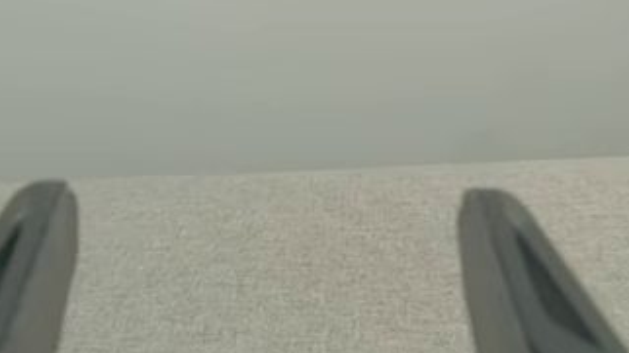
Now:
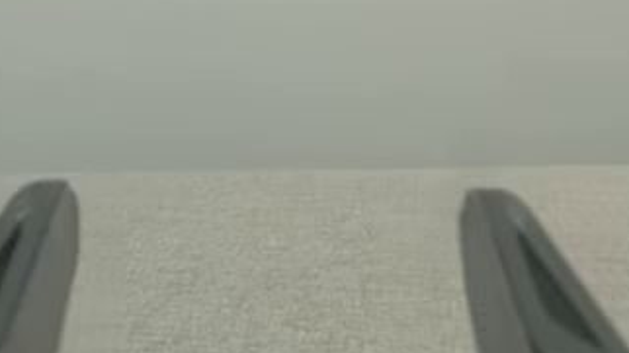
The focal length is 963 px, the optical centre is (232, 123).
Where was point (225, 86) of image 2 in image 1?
[123, 97]
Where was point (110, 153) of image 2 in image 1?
[11, 165]
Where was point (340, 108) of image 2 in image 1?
[235, 116]
